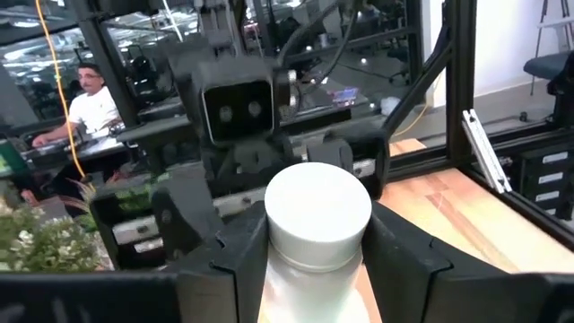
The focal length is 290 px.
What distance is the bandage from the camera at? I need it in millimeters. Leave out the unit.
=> bandage not found
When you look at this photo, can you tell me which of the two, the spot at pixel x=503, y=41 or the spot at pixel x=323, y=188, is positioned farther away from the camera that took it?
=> spot at pixel x=503, y=41
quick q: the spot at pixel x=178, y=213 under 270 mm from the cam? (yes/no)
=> yes
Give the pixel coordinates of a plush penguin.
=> not in this picture
